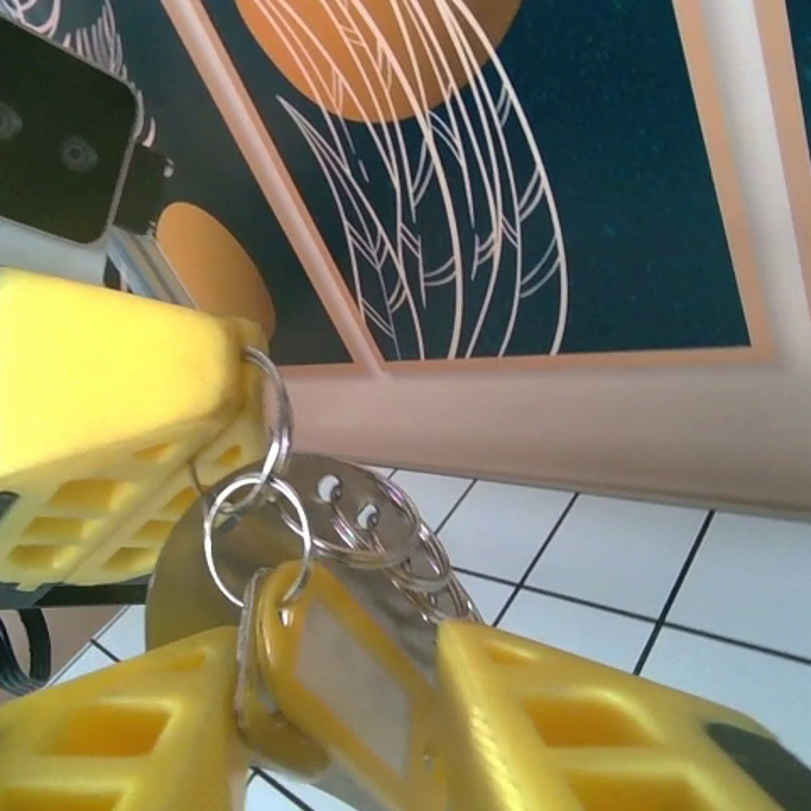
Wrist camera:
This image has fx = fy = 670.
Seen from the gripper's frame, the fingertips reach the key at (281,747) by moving 0.008 m left, 0.004 m down and 0.011 m back.
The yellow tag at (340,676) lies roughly 0.004 m from the fingertips.
